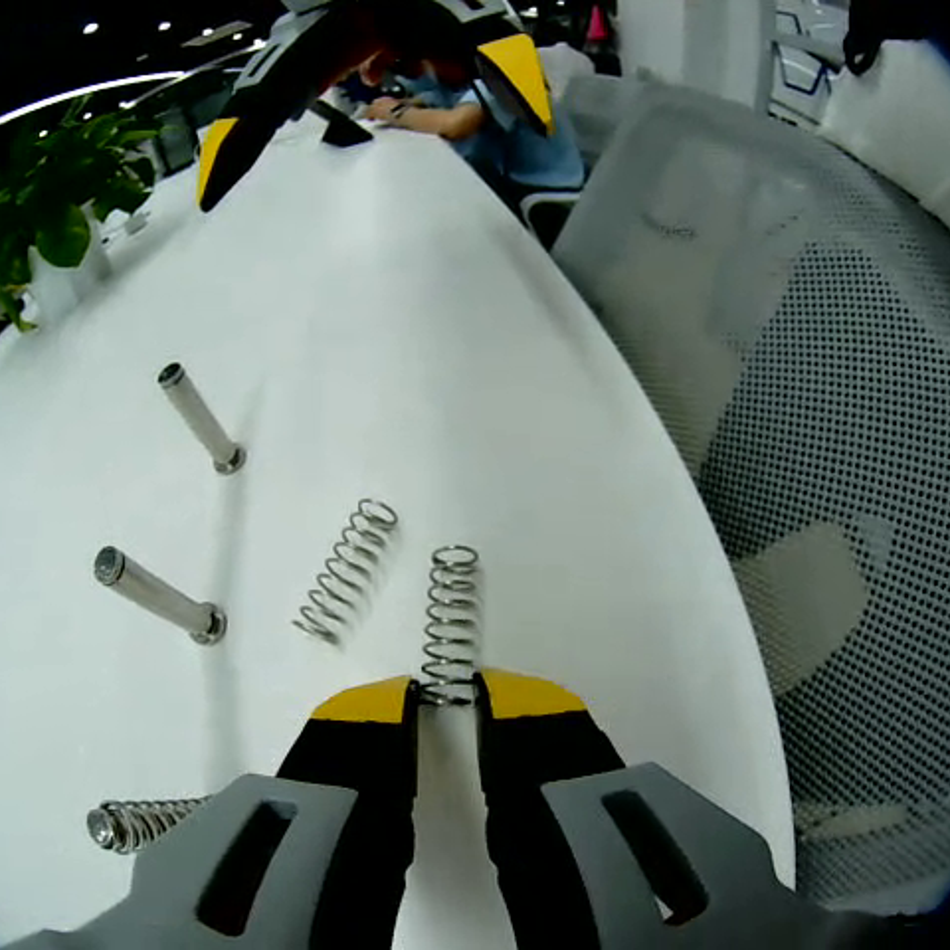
If the spring near column 450, row 648 is tapped gently on its right side as the camera sees it, so it shifts a bit, are the bare metal pin near column 115, row 569 and the spring near column 450, row 648 further apart or closer together afterwards?

Closer together

Scanning this image right to left, as in Arabic, would you reach the bare metal pin near column 115, row 569 before or after the centre?

After

